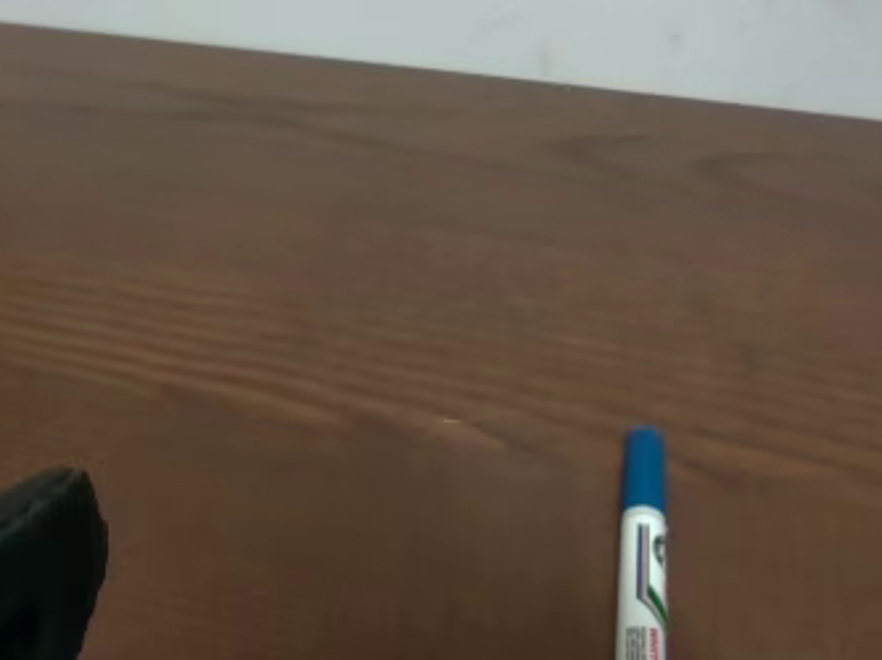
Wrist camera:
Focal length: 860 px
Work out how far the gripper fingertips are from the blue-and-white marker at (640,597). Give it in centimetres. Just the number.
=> 18.4
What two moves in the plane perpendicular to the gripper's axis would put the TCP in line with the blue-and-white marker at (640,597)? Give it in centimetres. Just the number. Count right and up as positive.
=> 4.4, -14.2
